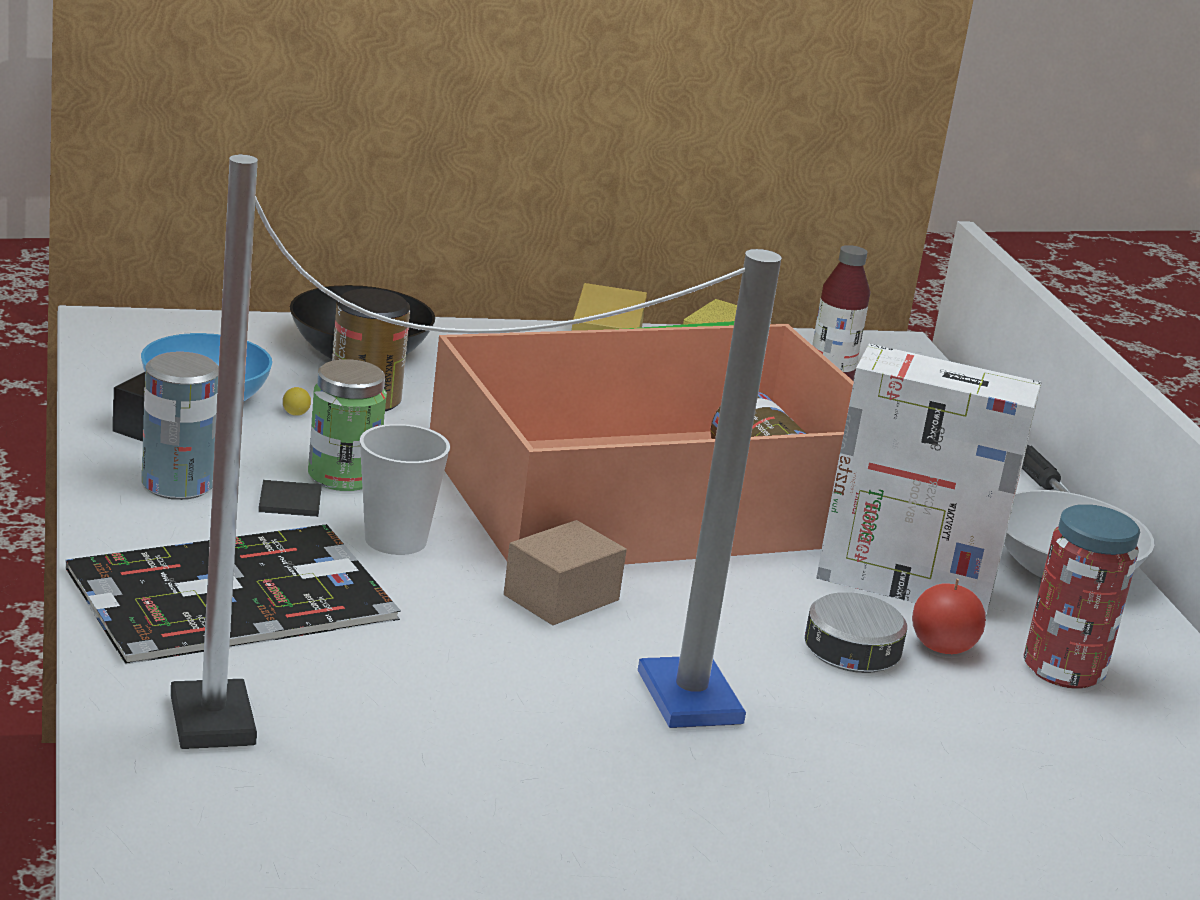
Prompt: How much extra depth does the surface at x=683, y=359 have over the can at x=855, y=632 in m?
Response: 0.37

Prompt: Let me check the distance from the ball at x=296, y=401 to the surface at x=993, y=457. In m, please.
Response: 0.70

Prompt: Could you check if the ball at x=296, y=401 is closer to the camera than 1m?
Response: Nope.

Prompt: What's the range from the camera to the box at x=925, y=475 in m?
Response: 1.87

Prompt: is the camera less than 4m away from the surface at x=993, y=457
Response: Yep.

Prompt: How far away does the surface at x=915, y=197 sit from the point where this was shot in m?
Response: 2.55

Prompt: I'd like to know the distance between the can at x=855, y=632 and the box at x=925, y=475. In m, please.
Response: 0.17

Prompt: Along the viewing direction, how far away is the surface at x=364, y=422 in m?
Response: 1.95

